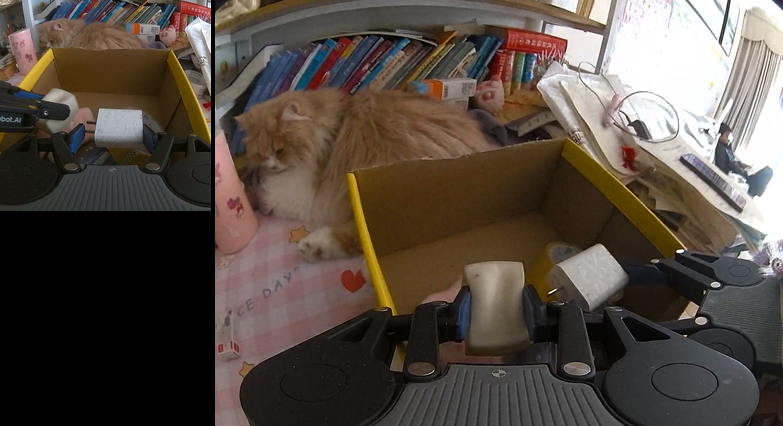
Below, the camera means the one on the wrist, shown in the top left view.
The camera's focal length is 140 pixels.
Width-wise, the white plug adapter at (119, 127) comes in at 4.4 cm.
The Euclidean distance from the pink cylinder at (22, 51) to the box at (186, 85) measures 47.2 cm.
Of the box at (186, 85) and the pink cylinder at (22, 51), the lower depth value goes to the box.
